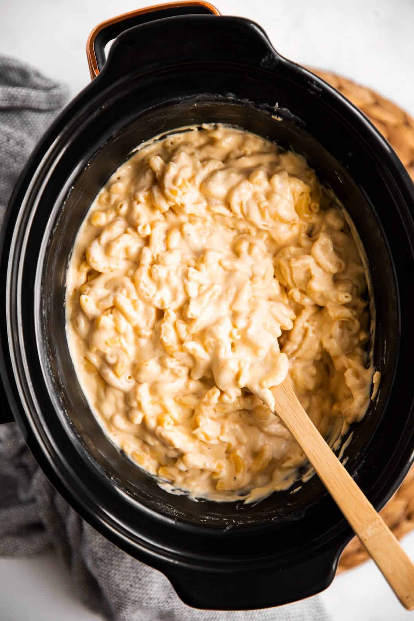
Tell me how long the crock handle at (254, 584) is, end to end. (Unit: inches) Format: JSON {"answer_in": 4}
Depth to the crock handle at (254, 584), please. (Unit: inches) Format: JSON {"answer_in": 20}
